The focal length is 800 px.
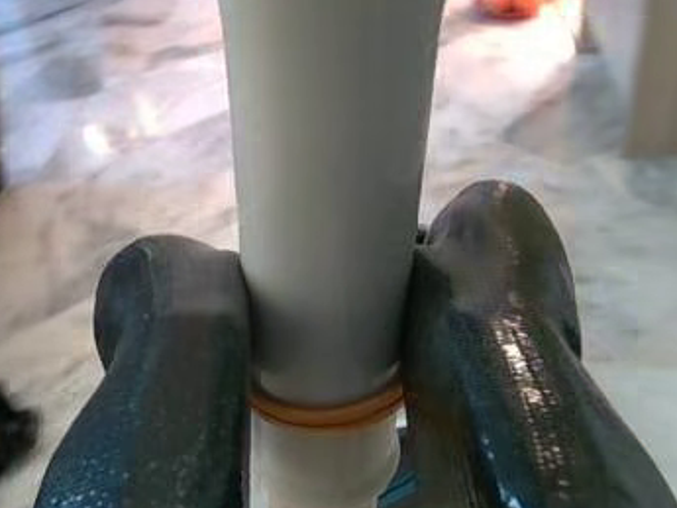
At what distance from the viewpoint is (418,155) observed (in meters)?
0.088

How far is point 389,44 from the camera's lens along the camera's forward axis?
0.236ft

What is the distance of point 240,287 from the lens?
9.0cm

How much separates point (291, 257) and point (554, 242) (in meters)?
0.039

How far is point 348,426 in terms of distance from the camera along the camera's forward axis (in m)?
0.103

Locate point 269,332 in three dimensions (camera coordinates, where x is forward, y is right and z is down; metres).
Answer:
(0.093, -0.008, 0.009)

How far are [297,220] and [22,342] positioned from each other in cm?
121.0

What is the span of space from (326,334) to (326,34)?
36mm

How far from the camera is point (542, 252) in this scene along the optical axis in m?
0.099

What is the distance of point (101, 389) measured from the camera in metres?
0.071

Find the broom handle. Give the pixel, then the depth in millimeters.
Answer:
[320,155], 78 millimeters

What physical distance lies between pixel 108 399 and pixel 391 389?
0.045 metres

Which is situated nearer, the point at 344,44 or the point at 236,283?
the point at 344,44

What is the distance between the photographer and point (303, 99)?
0.074m

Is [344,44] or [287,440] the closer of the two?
[344,44]

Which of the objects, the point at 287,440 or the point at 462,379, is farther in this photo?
the point at 287,440

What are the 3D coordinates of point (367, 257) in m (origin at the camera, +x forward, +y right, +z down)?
(0.086, 0.003, 0.000)

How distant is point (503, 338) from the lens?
3.00 inches
